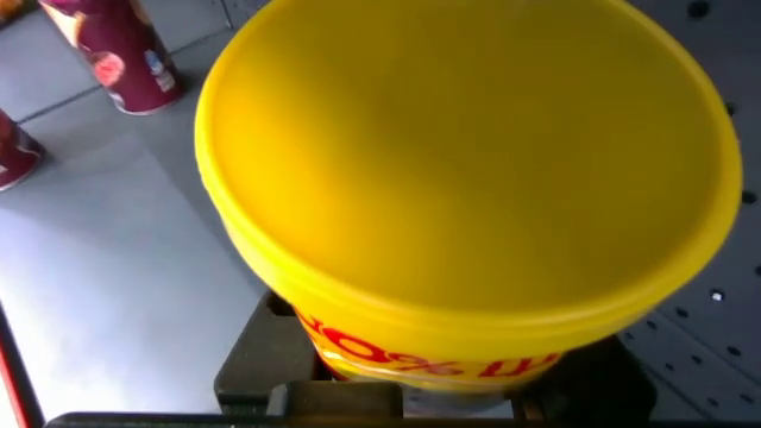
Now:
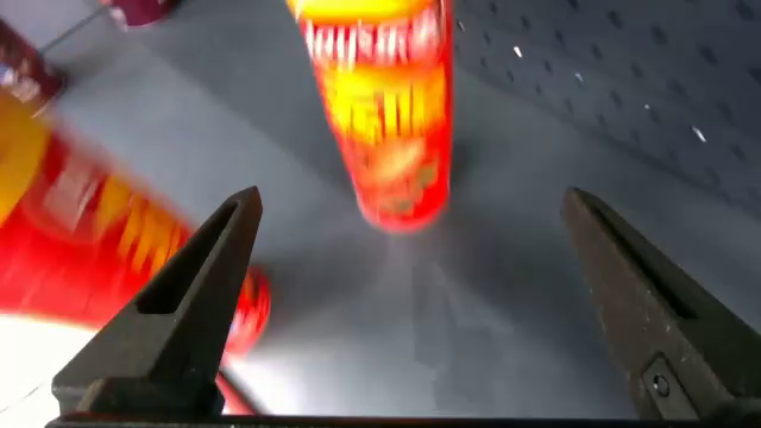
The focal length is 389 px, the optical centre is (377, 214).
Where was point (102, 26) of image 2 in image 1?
[102, 102]
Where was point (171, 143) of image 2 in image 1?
[135, 261]
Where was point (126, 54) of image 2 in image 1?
[117, 139]
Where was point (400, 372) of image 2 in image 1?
out of view
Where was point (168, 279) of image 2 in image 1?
on the gripper
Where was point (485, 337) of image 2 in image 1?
out of view
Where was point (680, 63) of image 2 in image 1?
[752, 330]
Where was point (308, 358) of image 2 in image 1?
out of view
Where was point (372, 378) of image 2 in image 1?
out of view
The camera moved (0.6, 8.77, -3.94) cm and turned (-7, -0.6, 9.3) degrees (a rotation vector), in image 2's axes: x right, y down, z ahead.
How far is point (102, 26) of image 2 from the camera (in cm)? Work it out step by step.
In image 1: (102, 102)
Lens distortion: small
Corrected for the turn = (102, 102) rotated by (7, 0.6, -9.3) degrees = (79, 98)
Shift in y = 98 - 26 = 72 px
Pixels from centre = 98 - 214 = -116 px
Depth = (focal length × move down - pixels from centre × move ahead) / shift = (389 × 8.77 - (-116) × (-3.94)) / 72 = (3411.53 - 457.04) / 72 = 2954.49 / 72 = 41.0 cm
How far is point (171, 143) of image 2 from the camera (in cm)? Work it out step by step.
In image 1: (135, 261)
Lens distortion: small
Corrected for the turn = (135, 261) rotated by (7, 0.6, -9.3) degrees = (150, 251)
Shift in y = 251 - 143 = 108 px
Pixels from centre = 251 - 214 = 37 px
Depth = (focal length × move down - pixels from centre × move ahead) / shift = (389 × 8.77 - 37 × (-3.94)) / 108 = (3411.53 - (-145.78)) / 108 = 3557.31 / 108 = 32.9 cm
